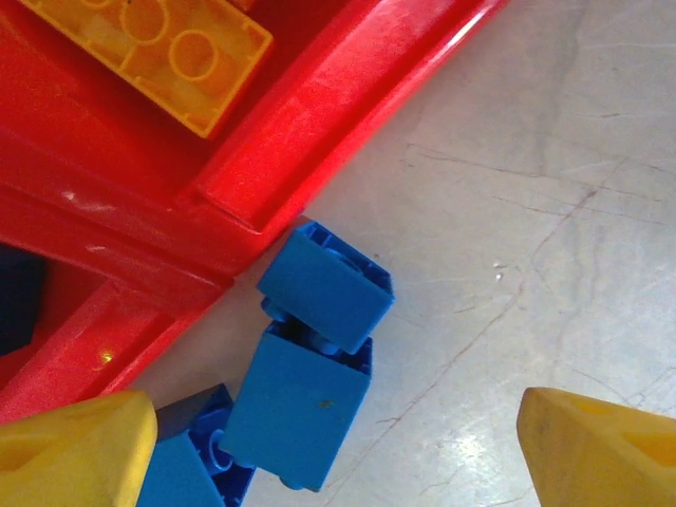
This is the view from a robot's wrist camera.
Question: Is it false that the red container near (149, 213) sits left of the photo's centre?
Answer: no

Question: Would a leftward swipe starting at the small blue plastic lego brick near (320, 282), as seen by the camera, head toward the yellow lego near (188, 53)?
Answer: yes

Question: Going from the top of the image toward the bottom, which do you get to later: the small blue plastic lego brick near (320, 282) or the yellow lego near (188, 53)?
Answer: the small blue plastic lego brick

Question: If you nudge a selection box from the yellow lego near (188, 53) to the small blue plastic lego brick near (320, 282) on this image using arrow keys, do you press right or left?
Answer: right

